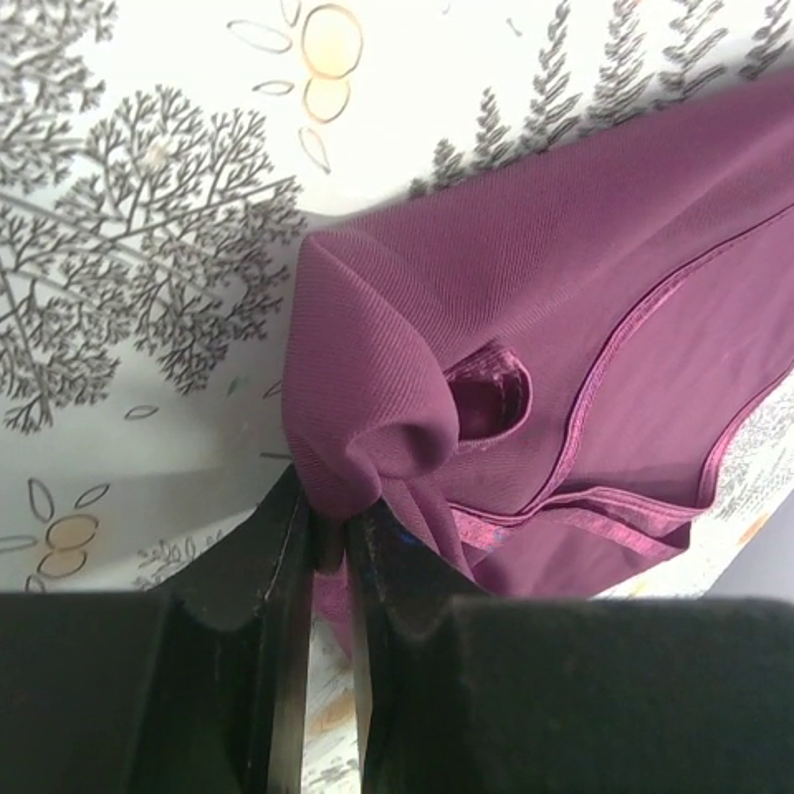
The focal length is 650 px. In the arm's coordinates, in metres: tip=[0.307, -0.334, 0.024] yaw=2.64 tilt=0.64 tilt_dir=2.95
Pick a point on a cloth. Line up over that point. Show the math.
Cloth: at (536, 346)
Where the gripper would land: (322, 474)
Offset right in the image ~ 0.065 m
Offset up in the image ~ 0.012 m
Image right, in the arm's axes = (cos(yaw), sin(yaw)) = (cos(2.64), sin(2.64)) = (-0.877, 0.481)
Image up, in the arm's axes = (-sin(yaw), cos(yaw)) = (-0.481, -0.877)
Move = offset right * image right + offset up * image up = 0.065 * (-0.877, 0.481) + 0.012 * (-0.481, -0.877) = (-0.063, 0.021) m
New position = tip + move = (0.307, -0.334) + (-0.063, 0.021) = (0.244, -0.313) m
Distance to move = sqrt((-0.063)**2 + 0.021**2) = 0.066 m
Lined up already (within 0.02 m)? 0.066 >= 0.02, so no
